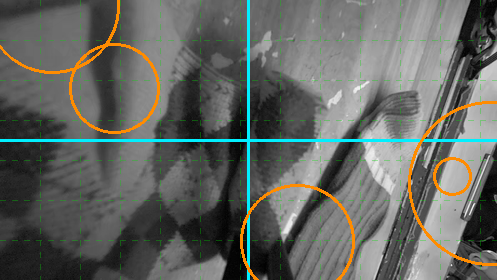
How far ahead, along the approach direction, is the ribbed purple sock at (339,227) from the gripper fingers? 3.6 cm
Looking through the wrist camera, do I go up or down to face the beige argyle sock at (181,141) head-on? Up
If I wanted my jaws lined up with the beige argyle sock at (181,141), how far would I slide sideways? Left 2.6 cm
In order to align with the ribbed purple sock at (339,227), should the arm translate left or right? Right
